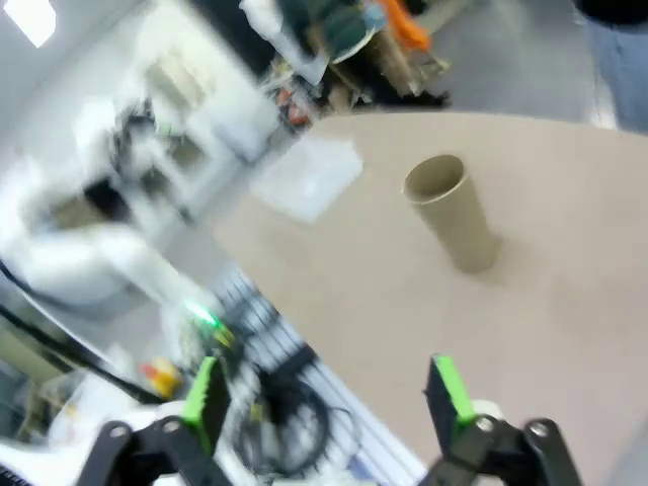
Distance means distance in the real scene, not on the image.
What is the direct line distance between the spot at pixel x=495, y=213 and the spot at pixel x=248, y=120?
4.21 meters
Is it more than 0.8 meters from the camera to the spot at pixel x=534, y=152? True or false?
false
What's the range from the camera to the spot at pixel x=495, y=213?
0.53 meters
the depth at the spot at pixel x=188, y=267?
3.36 meters
